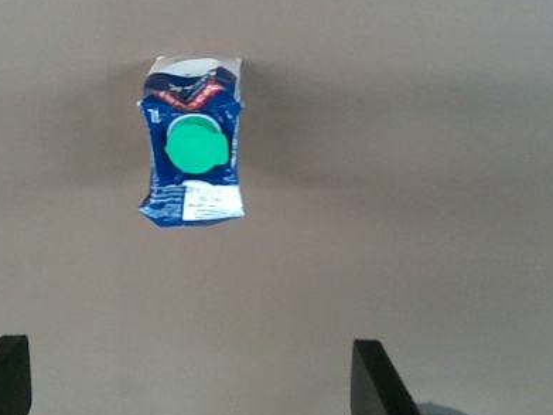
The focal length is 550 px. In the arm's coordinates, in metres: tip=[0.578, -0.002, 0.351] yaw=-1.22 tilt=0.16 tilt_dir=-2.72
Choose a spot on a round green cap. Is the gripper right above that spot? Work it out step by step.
Round green cap: pixel (195, 140)
Where the gripper would land: (207, 181)
Error right in the image ~ -0.006 m
Error up in the image ~ 0.025 m
Image right, in the arm's axes = (cos(yaw), sin(yaw)) = (cos(-1.22), sin(-1.22)) = (0.344, -0.939)
Image up, in the arm's axes = (-sin(yaw), cos(yaw)) = (0.939, 0.344)
Move = error right * image right + error up * image up = -0.006 * (0.344, -0.939) + 0.025 * (0.939, 0.344) = (0.021, 0.014) m
New position = tip + move = (0.578, -0.002) + (0.021, 0.014) = (0.599, 0.012) m
Distance to move = sqrt(0.021**2 + 0.014**2) = 0.025 m
Lined up (within 0.02 m)? 0.025 >= 0.02, so no
